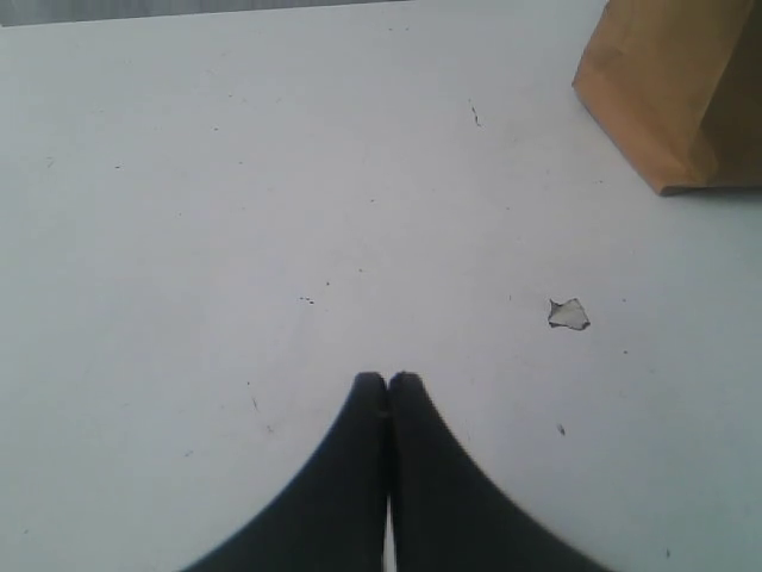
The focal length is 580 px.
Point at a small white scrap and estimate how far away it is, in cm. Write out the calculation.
Location: (567, 315)
Edge pixels: (550, 311), (585, 315)
Span in the image = sqrt((585 - 550)^2 + (315 - 311)^2) = 35 px
True span: about 1.7 cm
Depth = focal length * true span / span in the image = 580 * 1.7 / 35 = 28.2 cm
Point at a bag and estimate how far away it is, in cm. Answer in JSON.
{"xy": [668, 78], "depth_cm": 33.8}
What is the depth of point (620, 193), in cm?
36.2
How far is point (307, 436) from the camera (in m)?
0.242
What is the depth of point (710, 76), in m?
0.309
